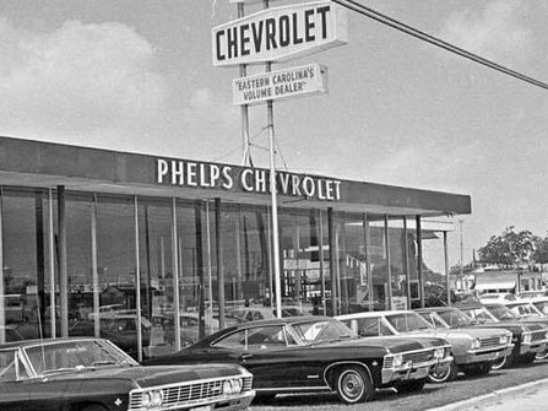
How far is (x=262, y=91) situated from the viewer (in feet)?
88.8

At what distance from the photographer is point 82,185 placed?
22.4 m

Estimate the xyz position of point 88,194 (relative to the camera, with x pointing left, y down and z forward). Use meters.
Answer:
(4.22, -0.25, 23.74)

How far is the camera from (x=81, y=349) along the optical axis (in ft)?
41.3

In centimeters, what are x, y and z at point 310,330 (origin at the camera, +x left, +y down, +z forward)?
(-62, 209, 1742)

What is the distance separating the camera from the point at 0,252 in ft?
70.0

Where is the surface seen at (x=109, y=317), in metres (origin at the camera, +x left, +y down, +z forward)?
(3.82, 2.59, 24.18)

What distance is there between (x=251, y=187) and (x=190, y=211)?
2.16m

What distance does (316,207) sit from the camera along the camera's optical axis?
3154cm

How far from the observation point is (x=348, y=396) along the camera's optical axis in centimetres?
1619

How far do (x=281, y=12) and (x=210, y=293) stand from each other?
7515 mm

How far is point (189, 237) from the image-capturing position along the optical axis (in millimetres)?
26747

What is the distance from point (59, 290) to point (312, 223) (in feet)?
35.3

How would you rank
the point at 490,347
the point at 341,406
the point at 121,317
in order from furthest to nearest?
the point at 121,317 → the point at 490,347 → the point at 341,406

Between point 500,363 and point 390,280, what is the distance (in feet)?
47.0

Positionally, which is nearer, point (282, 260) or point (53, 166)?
point (53, 166)

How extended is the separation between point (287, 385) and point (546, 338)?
8442 mm

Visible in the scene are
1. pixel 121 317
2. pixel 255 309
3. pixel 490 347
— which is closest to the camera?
pixel 490 347

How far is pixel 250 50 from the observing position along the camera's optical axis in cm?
2773

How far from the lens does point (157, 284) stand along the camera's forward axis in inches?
1010

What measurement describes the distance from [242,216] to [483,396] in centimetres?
1333

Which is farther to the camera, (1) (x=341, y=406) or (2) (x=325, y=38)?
(2) (x=325, y=38)

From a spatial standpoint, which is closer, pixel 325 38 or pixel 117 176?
pixel 117 176
